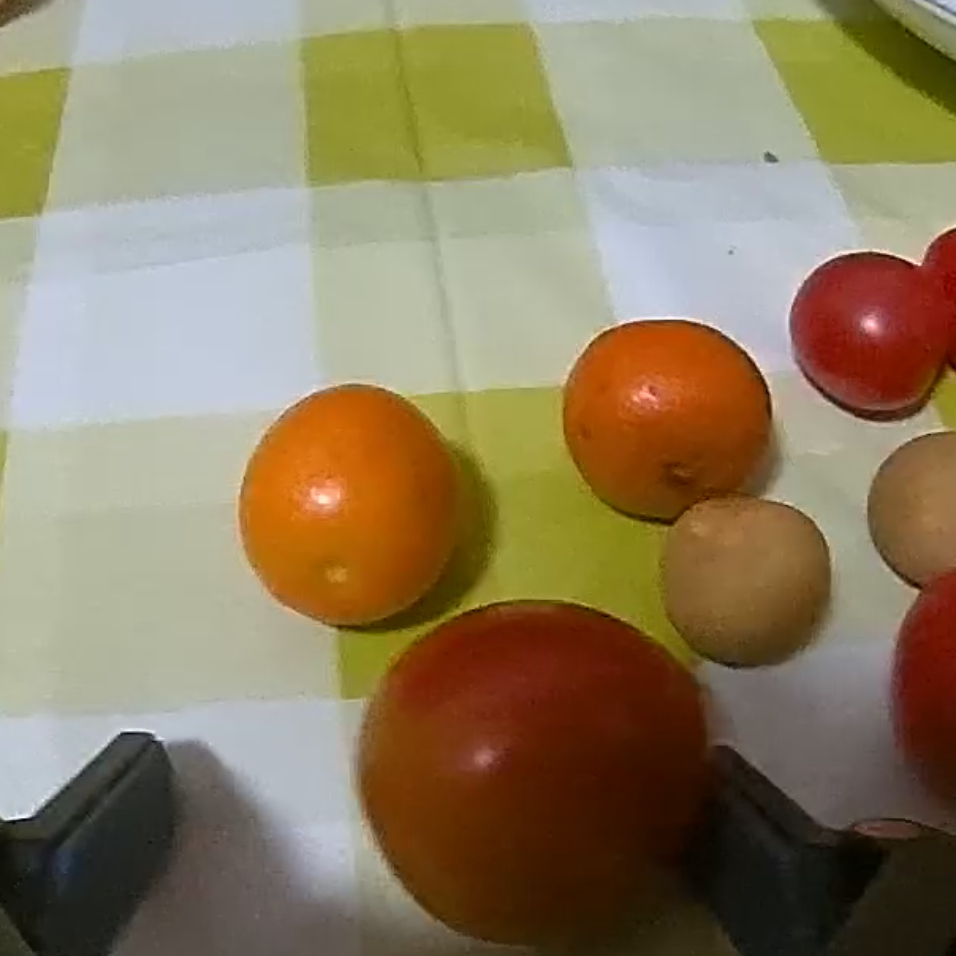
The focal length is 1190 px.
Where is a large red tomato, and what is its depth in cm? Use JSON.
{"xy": [537, 743], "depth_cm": 12.7}
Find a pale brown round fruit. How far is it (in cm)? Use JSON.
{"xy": [749, 564], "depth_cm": 16.2}
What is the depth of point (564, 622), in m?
0.14
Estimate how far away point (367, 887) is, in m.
0.16
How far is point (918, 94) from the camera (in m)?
0.25
